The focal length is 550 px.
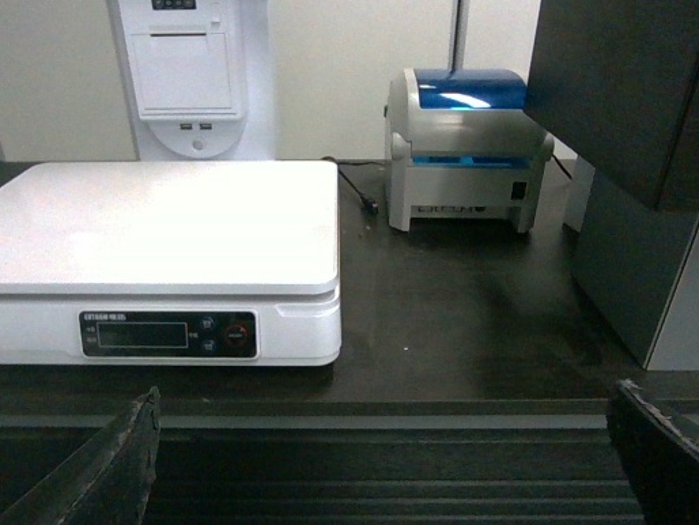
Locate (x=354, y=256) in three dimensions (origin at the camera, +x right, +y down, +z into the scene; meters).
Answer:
(0.004, -0.006, 0.625)

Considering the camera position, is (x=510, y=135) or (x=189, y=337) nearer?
(x=189, y=337)

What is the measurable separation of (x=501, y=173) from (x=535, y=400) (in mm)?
308

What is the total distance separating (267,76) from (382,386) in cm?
43.0

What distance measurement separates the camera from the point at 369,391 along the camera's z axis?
0.421 metres

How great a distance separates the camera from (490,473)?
1.469 feet

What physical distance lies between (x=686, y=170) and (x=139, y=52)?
0.546 m

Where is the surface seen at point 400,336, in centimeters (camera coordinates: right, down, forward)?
(4.4, 6.6, 48.5)

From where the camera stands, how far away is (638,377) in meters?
0.441

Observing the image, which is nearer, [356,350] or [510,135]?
[356,350]

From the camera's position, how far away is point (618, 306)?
489mm

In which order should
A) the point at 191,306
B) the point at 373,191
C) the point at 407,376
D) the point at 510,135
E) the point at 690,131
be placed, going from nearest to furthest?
the point at 690,131 → the point at 191,306 → the point at 407,376 → the point at 510,135 → the point at 373,191

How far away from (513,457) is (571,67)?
0.317 metres

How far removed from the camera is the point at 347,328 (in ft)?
1.621

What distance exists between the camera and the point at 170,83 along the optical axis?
2.061 ft

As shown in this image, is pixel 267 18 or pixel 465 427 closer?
pixel 465 427

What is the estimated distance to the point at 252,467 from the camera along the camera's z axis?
43.5 cm

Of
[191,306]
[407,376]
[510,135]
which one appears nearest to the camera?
[191,306]

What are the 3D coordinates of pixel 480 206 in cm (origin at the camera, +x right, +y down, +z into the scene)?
(15.6, -6.7, 67.0)

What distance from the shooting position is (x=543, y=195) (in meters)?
0.790

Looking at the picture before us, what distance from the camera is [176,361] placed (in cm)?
40.3

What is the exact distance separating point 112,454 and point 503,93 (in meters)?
0.621

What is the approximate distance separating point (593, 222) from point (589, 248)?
0.089 feet
